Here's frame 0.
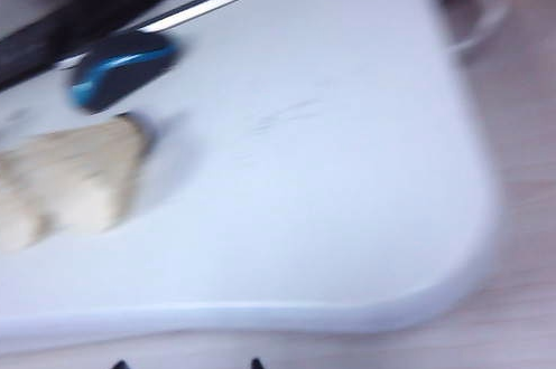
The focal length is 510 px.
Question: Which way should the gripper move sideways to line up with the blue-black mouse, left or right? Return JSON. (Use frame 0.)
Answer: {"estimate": "left"}

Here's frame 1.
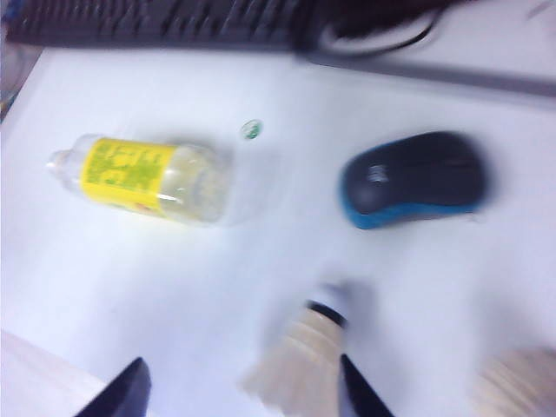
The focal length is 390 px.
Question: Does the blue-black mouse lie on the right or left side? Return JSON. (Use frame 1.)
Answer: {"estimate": "right"}

